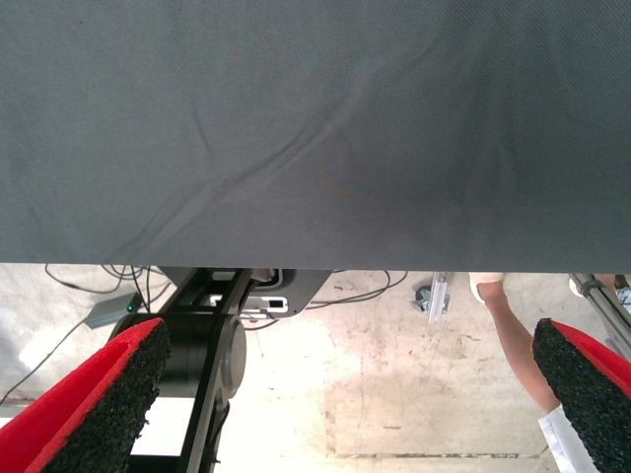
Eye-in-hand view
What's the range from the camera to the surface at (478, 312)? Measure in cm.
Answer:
159.7 centimeters
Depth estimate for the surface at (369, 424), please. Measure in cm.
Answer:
214.3 centimeters
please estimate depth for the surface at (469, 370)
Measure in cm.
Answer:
183.0 centimeters
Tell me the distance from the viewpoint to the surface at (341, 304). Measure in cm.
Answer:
159.4 centimeters
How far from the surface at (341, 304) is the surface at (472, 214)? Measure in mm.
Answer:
1390 millimeters
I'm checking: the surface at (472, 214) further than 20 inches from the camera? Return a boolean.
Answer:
false
